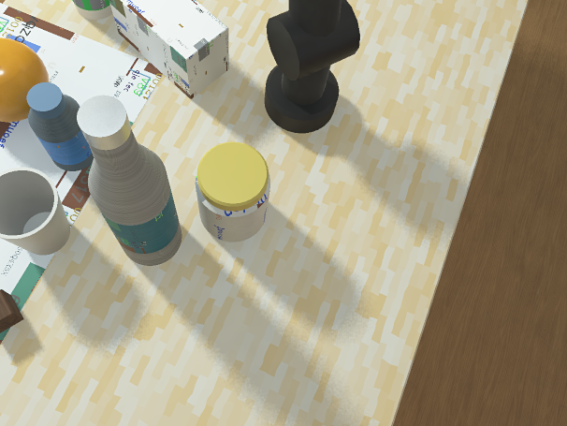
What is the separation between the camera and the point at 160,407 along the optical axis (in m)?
0.507

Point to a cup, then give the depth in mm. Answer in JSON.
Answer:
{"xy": [25, 211], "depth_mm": 545}

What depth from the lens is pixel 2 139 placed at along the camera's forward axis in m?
0.590

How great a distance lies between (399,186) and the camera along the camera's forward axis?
608mm

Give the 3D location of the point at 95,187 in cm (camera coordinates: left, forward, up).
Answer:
(13.8, 41.5, 1.9)

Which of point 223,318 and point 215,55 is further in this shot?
point 215,55

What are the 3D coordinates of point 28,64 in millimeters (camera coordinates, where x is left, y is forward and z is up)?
(249, 550, 145)

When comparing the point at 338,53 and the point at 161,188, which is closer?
the point at 161,188

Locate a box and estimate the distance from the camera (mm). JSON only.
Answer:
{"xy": [173, 35], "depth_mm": 569}

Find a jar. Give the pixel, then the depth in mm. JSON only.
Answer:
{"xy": [232, 191], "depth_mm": 486}

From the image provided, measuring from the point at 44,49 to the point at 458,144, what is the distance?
1.570 feet

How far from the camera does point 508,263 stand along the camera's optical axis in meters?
1.362

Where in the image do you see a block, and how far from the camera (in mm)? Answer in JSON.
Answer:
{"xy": [0, 313], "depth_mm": 499}

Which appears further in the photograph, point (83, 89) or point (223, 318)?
point (83, 89)

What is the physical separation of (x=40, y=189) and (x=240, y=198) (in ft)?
0.631

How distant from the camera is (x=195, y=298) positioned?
1.790 ft

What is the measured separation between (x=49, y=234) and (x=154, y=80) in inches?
8.72

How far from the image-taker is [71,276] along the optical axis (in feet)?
1.783

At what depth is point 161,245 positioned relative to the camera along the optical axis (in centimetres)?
51.2

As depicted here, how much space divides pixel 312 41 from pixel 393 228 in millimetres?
211

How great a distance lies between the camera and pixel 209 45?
0.574 meters
